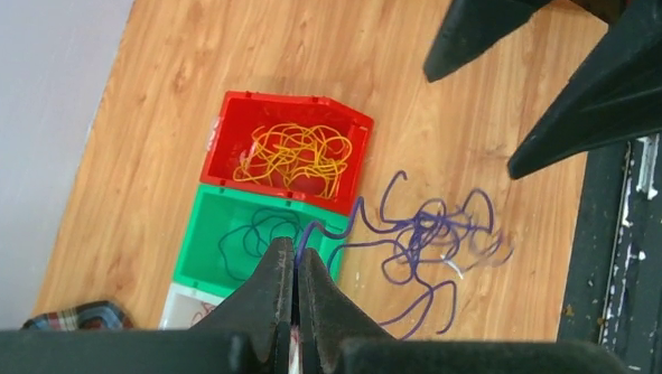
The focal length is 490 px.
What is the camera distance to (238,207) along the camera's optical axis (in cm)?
62.2

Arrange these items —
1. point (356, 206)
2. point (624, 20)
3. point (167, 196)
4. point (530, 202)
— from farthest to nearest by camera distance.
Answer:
point (167, 196) → point (356, 206) → point (530, 202) → point (624, 20)

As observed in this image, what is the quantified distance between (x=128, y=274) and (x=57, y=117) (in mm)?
266

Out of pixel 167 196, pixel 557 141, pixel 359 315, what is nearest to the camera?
pixel 359 315

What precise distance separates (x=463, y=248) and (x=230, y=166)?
0.964 ft

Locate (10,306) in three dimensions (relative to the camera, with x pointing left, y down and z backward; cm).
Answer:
(47.5, 17.7, -67.9)

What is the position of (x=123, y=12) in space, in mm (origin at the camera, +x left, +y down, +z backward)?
(349, -293, -790)

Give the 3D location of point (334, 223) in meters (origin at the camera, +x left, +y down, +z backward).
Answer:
(-0.003, 0.041, -0.542)

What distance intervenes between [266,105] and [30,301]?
48.8 centimetres

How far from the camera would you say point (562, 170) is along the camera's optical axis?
525 mm

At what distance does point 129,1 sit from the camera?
79.6 centimetres

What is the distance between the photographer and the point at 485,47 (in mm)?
250

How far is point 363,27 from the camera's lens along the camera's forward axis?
645 mm

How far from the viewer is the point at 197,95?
0.708 meters

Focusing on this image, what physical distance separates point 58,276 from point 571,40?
763mm

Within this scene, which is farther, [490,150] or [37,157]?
[37,157]

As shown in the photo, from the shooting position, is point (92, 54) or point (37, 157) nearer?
point (37, 157)

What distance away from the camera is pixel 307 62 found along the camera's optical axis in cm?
66.0

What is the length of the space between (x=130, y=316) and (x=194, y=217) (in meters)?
0.205

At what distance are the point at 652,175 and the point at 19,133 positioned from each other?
0.777 meters

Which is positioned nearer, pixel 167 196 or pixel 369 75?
pixel 369 75

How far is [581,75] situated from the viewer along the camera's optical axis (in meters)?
0.177

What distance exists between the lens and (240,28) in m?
0.712
